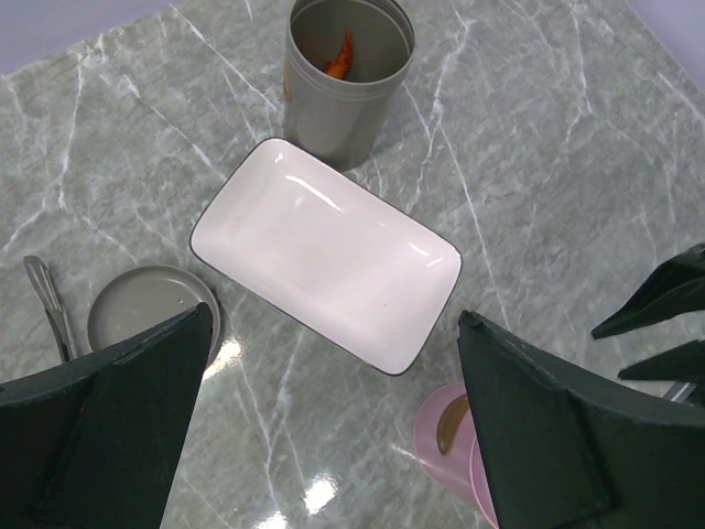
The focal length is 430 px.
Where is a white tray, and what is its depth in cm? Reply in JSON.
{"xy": [292, 230], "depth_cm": 44.6}
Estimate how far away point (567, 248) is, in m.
0.52
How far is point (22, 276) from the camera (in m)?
0.41
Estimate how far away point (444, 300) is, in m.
0.44
